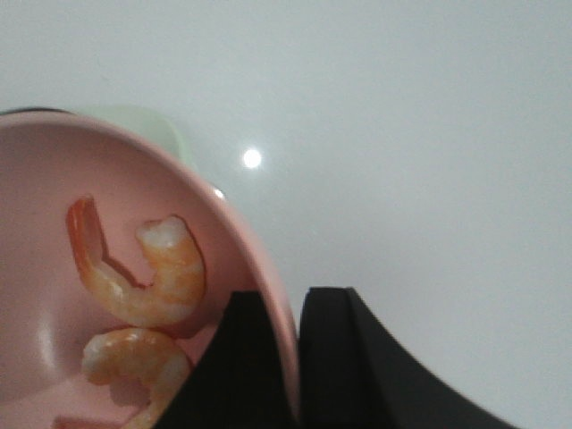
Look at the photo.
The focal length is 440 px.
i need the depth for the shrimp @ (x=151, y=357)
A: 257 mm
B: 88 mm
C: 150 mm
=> C
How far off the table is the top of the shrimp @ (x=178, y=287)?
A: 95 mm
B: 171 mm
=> B
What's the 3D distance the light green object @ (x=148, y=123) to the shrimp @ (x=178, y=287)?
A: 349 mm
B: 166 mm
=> B
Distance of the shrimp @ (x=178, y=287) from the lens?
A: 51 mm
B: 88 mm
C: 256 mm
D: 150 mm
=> D
